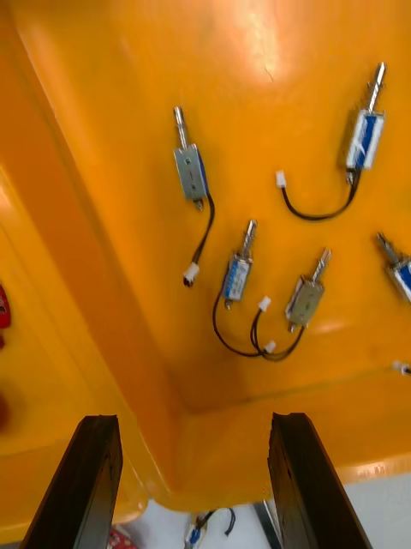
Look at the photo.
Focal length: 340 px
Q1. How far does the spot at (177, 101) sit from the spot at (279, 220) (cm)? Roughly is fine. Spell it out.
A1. nine centimetres

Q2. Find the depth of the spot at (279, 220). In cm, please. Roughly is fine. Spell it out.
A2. twenty-one centimetres

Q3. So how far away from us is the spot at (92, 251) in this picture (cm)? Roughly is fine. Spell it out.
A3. twenty centimetres

